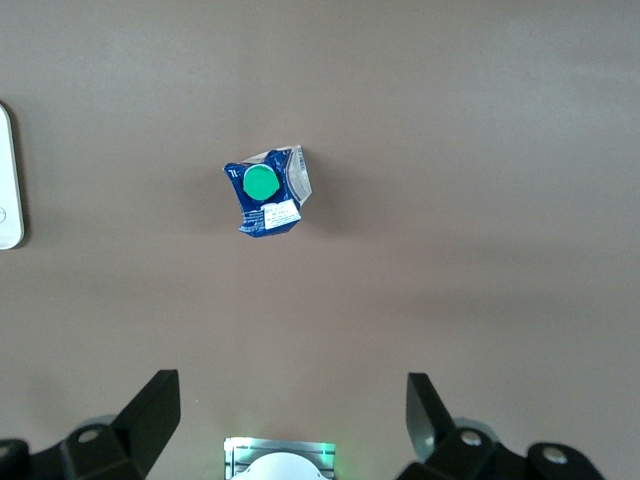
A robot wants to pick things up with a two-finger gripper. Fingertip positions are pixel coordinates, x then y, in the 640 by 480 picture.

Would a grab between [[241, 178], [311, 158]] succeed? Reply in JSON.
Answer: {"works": false, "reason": "finger_hits_object"}

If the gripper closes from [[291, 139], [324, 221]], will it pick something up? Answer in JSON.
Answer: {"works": false, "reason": "slips"}

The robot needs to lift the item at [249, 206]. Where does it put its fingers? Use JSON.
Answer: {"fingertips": [[234, 203], [302, 184]]}

